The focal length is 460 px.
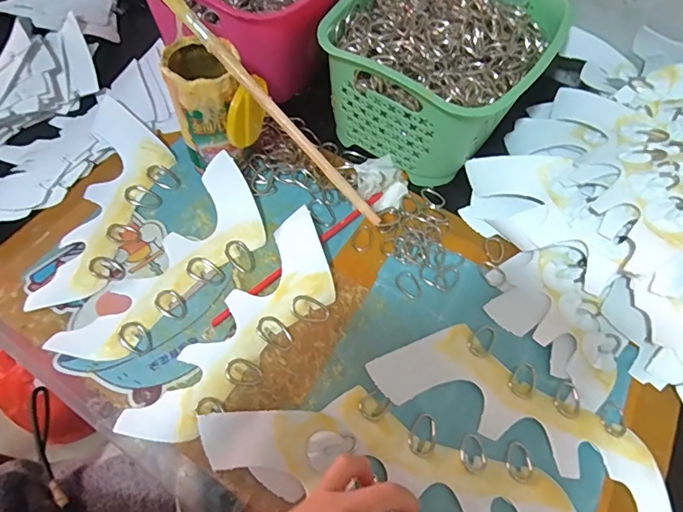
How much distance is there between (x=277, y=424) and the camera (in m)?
0.342

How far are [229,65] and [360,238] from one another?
0.192 meters

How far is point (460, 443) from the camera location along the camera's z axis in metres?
0.353

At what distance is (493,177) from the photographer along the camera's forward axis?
1.536ft

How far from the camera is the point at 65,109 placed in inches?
20.10

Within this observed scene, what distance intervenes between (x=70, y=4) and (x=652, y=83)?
660 millimetres

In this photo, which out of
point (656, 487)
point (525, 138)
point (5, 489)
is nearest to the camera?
point (656, 487)

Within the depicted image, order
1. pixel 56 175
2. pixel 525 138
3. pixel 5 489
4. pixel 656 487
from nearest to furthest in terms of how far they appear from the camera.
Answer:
pixel 656 487, pixel 5 489, pixel 56 175, pixel 525 138

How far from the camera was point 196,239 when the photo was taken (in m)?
0.438

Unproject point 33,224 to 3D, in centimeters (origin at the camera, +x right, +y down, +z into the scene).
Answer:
(-29.0, -3.0, 43.3)

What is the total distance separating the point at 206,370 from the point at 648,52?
574 millimetres

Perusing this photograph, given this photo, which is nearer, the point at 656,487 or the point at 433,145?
the point at 656,487

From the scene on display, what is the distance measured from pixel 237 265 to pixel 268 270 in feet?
0.098

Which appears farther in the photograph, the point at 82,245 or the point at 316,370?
the point at 82,245

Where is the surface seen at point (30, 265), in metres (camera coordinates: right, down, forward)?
(-0.275, 0.008, 0.408)

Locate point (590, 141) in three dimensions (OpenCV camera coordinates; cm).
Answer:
(24.1, -11.1, 44.5)

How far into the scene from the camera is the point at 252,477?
33.0 centimetres

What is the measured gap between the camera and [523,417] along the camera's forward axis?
0.366m

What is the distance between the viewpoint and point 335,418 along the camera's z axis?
35.5 cm

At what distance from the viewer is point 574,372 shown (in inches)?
15.21

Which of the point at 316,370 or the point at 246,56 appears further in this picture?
the point at 246,56

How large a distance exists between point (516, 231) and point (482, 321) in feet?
0.312

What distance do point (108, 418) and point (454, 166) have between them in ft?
1.257
